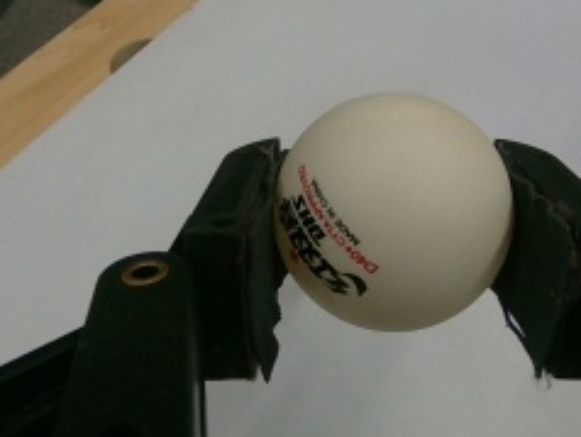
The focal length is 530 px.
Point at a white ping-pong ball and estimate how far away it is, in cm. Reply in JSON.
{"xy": [391, 186], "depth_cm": 8.1}
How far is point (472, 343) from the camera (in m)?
0.250
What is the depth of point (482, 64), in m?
0.361
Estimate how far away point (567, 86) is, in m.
0.346
